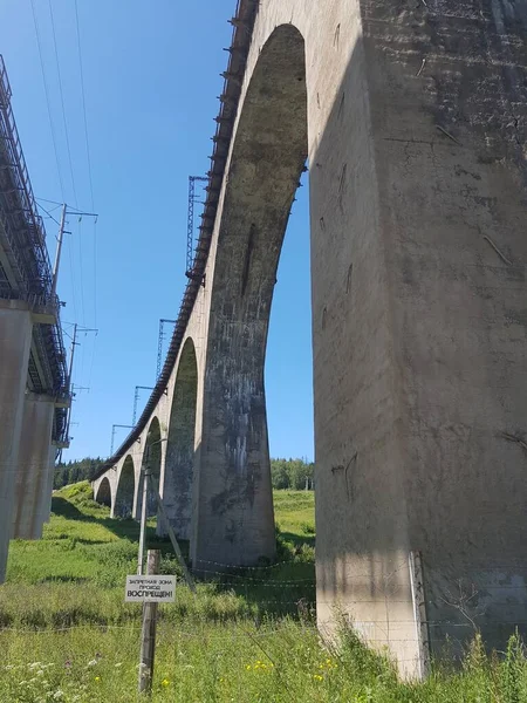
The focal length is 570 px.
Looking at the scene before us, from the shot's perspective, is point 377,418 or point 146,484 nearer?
point 377,418

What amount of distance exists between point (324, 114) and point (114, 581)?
1223 cm

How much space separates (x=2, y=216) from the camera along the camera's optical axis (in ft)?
57.1

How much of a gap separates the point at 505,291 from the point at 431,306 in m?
0.82

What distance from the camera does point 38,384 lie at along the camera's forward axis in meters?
32.2

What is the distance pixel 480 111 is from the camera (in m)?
6.36

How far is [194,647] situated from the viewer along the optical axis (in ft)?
21.5

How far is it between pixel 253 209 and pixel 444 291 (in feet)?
40.1

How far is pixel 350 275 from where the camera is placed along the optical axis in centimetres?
614

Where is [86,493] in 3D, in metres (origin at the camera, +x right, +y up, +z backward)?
(-24.32, -19.50, -78.56)

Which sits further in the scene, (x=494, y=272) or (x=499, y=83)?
(x=499, y=83)

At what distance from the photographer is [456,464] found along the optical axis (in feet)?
15.5

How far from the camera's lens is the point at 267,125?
1479cm

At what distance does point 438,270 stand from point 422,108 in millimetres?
2009

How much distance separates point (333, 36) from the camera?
24.7 ft

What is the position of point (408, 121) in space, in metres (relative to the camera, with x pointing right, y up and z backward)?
(1.53, 2.44, -6.07)

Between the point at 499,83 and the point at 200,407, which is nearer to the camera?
the point at 499,83

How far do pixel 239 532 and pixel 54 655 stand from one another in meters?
9.65

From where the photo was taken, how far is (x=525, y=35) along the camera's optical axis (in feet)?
22.9

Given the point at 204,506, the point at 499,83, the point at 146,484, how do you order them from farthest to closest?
the point at 204,506 → the point at 146,484 → the point at 499,83

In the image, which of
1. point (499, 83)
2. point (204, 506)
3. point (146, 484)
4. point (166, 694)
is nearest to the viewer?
point (166, 694)

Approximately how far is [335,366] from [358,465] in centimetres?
129

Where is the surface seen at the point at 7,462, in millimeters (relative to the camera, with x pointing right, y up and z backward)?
(-7862, -3400, -17609)
